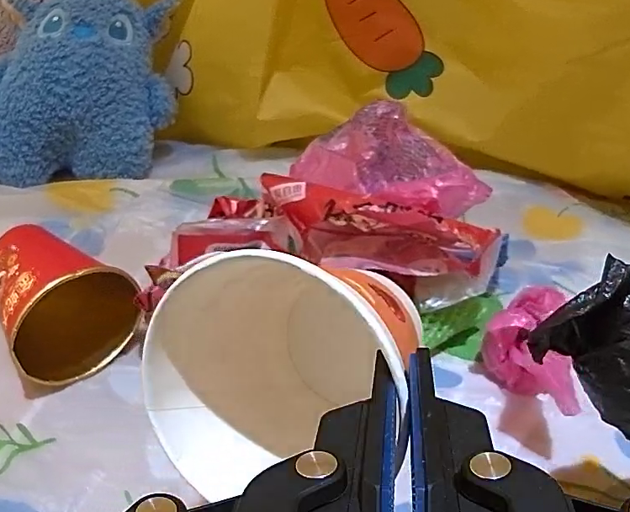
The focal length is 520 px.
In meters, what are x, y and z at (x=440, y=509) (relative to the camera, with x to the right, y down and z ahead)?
(0.018, 0.039, 0.070)

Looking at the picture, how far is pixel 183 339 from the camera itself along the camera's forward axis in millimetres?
141

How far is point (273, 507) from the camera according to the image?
0.230 ft

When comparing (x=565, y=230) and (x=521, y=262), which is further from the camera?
(x=565, y=230)

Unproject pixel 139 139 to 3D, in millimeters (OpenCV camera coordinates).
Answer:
(-164, -104, 444)

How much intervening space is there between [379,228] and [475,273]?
6.8 cm

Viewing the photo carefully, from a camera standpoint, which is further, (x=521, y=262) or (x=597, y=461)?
(x=521, y=262)

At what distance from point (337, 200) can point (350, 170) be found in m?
0.04

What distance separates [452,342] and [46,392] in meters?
0.25

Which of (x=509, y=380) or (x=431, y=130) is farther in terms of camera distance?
(x=431, y=130)

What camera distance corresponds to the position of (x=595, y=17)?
0.39m

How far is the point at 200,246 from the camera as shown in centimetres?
27.3

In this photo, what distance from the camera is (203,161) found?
49.9 centimetres

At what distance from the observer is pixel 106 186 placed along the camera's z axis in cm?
40.7

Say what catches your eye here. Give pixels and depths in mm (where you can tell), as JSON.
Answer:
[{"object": "red paper cup", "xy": [60, 311], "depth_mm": 292}, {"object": "small pink plastic scrap", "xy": [518, 352]}, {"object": "orange band", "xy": [389, 307]}]

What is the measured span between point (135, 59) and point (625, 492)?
0.51 meters

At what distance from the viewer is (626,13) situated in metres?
0.37

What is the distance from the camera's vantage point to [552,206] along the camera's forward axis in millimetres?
502
